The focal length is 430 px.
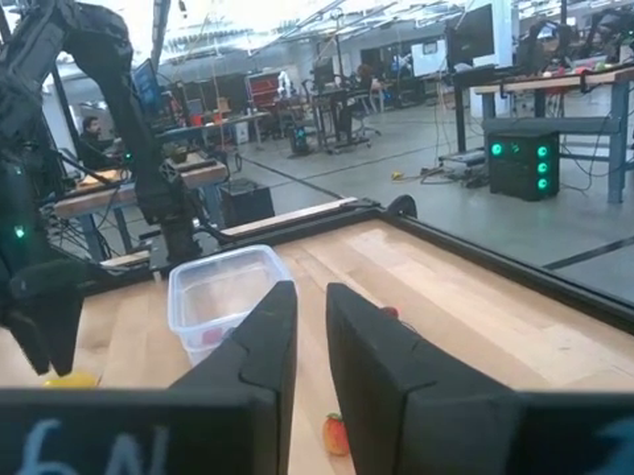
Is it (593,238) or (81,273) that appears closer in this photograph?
(81,273)

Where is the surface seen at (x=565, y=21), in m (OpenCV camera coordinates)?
(1.748, -1.528, 3.190)

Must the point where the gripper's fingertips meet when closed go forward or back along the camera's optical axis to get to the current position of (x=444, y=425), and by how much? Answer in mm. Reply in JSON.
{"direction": "back", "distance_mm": 56}

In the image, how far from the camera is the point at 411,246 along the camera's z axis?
67.6 centimetres

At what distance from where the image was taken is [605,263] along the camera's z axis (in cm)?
232.3

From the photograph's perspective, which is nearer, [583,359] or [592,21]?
[583,359]

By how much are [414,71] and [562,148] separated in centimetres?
204.1

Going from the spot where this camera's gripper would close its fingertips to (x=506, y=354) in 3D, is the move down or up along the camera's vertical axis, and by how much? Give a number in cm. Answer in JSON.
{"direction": "down", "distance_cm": 8.6}

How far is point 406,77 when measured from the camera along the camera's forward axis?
5.05 m

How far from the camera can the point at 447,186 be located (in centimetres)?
412.6

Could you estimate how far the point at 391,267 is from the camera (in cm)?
61.3

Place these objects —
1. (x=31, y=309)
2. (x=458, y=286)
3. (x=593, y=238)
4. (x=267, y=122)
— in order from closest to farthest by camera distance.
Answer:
(x=31, y=309) < (x=458, y=286) < (x=593, y=238) < (x=267, y=122)

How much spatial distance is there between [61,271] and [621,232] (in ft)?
9.91

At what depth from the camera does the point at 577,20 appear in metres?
3.19

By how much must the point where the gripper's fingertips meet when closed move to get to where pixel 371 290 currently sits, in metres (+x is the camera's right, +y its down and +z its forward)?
(0.068, 0.050, 0.446)

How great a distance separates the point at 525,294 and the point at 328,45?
4.95m

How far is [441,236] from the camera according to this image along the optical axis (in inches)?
25.76

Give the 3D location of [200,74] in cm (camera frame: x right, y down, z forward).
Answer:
(-130.0, -180.8, 463.0)

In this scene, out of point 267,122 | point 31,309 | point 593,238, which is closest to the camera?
point 31,309

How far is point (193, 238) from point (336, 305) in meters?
0.68

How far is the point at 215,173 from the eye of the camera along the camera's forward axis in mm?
1795

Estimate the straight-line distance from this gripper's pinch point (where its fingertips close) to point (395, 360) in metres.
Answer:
0.04

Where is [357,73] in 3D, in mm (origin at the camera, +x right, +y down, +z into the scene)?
(451, -1899, 5006)

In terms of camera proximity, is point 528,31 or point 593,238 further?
point 528,31

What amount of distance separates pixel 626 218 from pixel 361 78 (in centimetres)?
312.5

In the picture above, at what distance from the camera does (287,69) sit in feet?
15.99

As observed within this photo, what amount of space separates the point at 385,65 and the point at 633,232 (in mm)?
3253
